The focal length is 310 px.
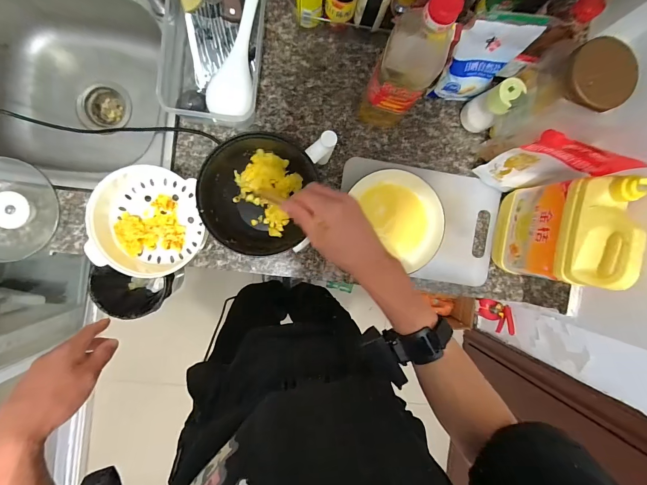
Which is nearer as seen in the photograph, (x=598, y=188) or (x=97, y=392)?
(x=598, y=188)

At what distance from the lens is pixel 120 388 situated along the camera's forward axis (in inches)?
52.54

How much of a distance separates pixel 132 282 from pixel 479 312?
134.2cm

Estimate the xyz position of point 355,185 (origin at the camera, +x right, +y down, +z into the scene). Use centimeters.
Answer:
(5.7, -10.1, 55.1)

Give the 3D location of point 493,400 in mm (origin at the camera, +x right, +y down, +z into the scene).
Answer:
(173, 160, 318)

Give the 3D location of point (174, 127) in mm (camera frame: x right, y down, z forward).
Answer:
(-256, -197, 541)

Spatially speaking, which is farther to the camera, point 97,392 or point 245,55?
point 97,392

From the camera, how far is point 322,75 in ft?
1.83

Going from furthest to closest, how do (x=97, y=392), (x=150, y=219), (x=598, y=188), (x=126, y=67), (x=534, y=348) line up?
1. (x=97, y=392)
2. (x=534, y=348)
3. (x=126, y=67)
4. (x=150, y=219)
5. (x=598, y=188)

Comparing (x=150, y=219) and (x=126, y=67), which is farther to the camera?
(x=126, y=67)

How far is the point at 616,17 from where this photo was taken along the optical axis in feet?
1.42

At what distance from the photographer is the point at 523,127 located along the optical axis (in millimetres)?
487

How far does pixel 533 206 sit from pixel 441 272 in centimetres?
18.3

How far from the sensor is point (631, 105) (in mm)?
426

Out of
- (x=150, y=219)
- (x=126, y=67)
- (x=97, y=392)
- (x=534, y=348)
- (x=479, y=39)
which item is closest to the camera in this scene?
(x=479, y=39)

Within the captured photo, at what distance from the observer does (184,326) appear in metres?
1.42

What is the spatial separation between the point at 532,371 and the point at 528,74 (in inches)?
37.86

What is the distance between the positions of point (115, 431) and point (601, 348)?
1.76 m

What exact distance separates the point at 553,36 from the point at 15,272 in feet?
5.81

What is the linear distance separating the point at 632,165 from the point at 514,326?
2.584 feet

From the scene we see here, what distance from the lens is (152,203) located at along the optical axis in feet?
1.76

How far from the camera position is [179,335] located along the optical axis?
4.673 ft

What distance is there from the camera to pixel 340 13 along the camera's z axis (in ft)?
1.65
